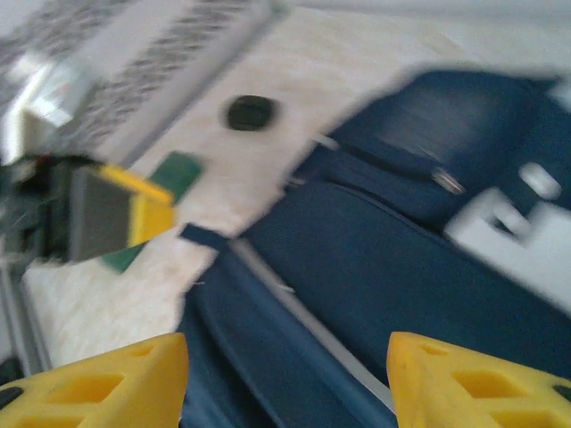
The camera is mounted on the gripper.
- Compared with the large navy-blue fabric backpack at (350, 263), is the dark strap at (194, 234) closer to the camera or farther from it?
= farther
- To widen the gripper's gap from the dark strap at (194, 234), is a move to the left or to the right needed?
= right
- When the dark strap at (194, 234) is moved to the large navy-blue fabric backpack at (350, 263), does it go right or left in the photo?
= right
